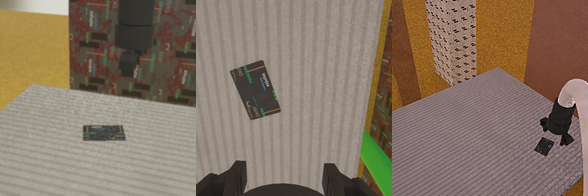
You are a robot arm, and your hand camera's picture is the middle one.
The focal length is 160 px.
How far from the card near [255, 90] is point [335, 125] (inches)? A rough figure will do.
6 in.

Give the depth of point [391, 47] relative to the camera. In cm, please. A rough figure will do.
78 cm.

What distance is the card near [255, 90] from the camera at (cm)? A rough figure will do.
25 cm.

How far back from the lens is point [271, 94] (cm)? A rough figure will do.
25 cm.

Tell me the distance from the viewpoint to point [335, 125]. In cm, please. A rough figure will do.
27 cm.

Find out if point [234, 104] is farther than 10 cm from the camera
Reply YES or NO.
YES.

